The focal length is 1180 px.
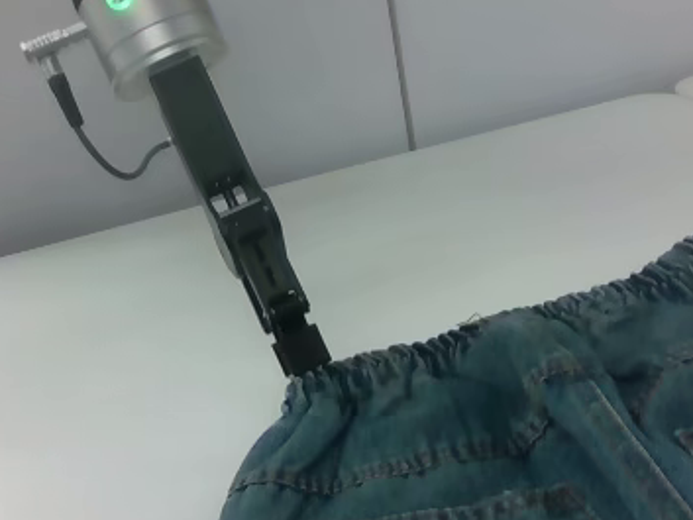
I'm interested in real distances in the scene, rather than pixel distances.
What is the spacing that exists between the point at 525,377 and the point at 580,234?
21.6 centimetres

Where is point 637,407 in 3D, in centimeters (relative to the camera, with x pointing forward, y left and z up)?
(49.8, -12.0, -6.1)

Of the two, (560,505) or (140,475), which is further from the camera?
(140,475)

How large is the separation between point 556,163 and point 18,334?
1.250ft

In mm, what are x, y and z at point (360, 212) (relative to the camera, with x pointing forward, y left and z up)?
(811, -9, 32)

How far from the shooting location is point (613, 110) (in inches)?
36.35

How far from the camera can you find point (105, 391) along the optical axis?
621mm

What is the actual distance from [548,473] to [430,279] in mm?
225

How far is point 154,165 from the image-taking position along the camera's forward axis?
875 millimetres

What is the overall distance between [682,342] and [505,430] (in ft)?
0.305

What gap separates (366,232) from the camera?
776mm

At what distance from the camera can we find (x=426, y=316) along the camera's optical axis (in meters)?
0.638

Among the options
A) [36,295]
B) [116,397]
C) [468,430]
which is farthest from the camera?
[36,295]

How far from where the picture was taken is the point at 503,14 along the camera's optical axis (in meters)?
0.890

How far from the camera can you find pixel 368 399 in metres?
0.532

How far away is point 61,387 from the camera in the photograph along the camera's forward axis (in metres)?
0.635

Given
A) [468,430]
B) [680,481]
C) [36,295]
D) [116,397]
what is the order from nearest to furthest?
[680,481], [468,430], [116,397], [36,295]

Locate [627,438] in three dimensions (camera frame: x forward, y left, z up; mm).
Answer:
(451, -105, -67)

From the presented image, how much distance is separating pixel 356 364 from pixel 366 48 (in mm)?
385

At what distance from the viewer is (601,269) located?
0.656 metres

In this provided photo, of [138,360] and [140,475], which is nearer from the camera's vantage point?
[140,475]

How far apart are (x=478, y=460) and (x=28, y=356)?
0.306m

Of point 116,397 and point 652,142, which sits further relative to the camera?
point 652,142
